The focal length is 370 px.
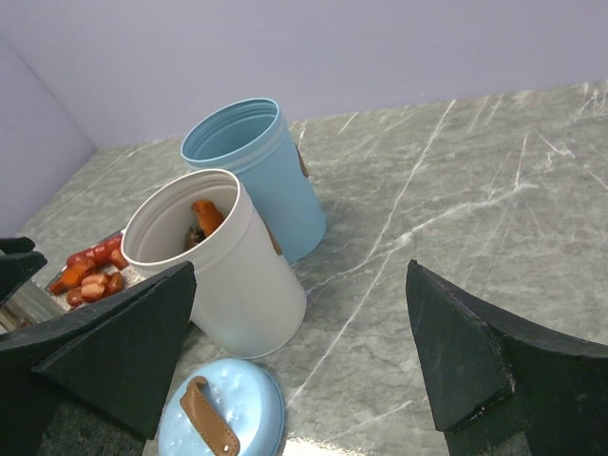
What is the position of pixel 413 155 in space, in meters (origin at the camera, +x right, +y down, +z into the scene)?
(0.135, -0.093, 0.492)

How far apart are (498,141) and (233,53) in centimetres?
42.8

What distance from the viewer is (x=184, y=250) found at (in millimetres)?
356

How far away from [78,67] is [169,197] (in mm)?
589

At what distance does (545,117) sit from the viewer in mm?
463

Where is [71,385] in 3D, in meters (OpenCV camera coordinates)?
(-0.048, 0.032, 0.074)

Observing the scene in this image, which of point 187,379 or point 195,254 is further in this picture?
point 187,379

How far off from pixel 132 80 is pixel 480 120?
62.4cm

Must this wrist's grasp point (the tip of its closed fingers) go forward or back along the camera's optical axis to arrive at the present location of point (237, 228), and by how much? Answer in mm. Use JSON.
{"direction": "forward", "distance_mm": 128}

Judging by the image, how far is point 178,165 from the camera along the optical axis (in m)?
0.68

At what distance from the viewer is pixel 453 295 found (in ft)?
0.34

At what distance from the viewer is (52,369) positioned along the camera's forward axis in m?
0.07

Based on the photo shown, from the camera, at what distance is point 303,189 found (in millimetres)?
400

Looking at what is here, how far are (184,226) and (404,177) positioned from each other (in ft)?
0.89

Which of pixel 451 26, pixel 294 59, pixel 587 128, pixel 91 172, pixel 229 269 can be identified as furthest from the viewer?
pixel 91 172

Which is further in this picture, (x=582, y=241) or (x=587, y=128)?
(x=587, y=128)

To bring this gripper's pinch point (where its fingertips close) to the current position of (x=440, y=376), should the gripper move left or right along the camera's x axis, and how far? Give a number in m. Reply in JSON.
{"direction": "right", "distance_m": 0.043}

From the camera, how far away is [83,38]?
0.68 m

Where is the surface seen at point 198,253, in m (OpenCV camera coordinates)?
(-0.079, 0.019, 0.262)

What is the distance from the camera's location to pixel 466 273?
0.35m

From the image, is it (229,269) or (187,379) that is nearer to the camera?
(229,269)

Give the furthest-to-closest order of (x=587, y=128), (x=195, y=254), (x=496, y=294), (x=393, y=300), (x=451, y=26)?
(x=451, y=26) > (x=587, y=128) > (x=393, y=300) > (x=496, y=294) > (x=195, y=254)

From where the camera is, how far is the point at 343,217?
455mm

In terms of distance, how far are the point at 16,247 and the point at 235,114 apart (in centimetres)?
24.1

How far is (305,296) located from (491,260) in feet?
0.61

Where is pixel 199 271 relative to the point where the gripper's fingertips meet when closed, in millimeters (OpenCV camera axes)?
(-76, 15, 122)

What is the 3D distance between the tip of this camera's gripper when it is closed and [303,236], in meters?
0.27
